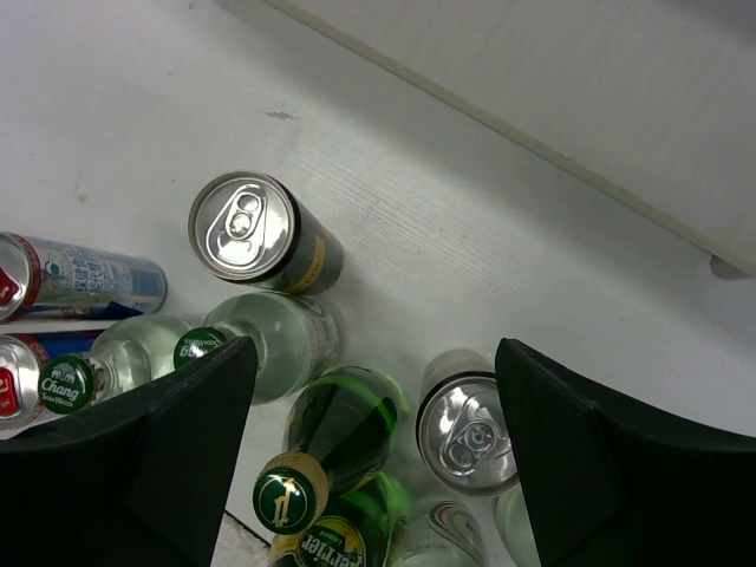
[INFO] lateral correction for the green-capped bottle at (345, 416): left
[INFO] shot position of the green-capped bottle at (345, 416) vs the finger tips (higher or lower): lower
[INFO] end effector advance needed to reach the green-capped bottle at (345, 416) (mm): 23
